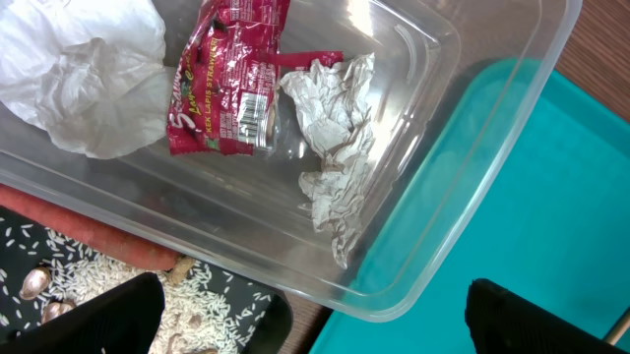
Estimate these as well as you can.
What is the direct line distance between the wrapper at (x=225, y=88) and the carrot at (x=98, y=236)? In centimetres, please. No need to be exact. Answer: 13 cm
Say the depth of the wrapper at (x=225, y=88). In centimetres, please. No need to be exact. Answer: 20 cm
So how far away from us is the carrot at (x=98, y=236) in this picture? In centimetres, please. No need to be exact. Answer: 20 cm
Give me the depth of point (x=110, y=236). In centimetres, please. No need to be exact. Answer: 20 cm
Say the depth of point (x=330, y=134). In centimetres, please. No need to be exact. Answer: 21 cm
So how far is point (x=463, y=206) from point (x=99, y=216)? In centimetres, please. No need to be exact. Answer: 16 cm
